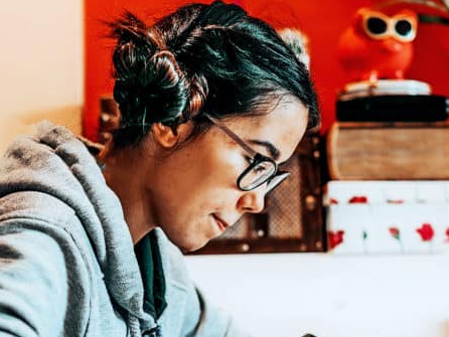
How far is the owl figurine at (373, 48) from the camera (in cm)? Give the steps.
Edges: (337, 46), (414, 46)
Physical span ≈ 15.2 cm
Span in pixels = 414 − 337 = 77 px
Focal length ≈ 890 px
Distance from the camera = focal length × physical span / span in pixels = 890 × 15.2 / 77 = 175.7 cm
